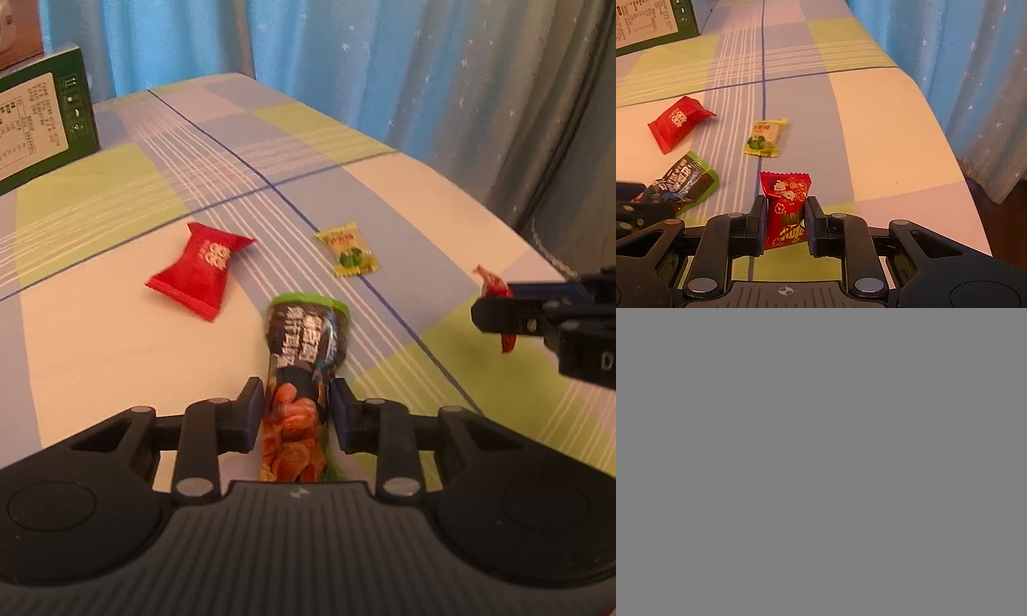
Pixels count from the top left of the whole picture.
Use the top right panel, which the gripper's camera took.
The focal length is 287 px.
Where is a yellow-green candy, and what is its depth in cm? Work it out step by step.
Pixel: (765, 136)
Endpoints: (750, 132), (778, 139)
Apparent size = sqrt((778 - 750)^2 + (139 - 132)^2) = 29 px
Actual size ≈ 2.6 cm
Distance = focal length * actual size / apparent size = 287 * 2.6 / 29 = 25.7 cm
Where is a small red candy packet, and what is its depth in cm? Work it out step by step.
Pixel: (786, 206)
Endpoints: (785, 173), (789, 245)
Apparent size = sqrt((789 - 785)^2 + (245 - 173)^2) = 72 px
Actual size ≈ 3.8 cm
Distance = focal length * actual size / apparent size = 287 * 3.8 / 72 = 15.1 cm
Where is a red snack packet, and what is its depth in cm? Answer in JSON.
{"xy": [680, 121], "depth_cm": 27.1}
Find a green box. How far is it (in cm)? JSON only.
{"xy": [646, 18], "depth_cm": 43.3}
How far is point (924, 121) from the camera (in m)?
0.256
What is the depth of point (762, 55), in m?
0.382
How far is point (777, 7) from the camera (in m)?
0.530
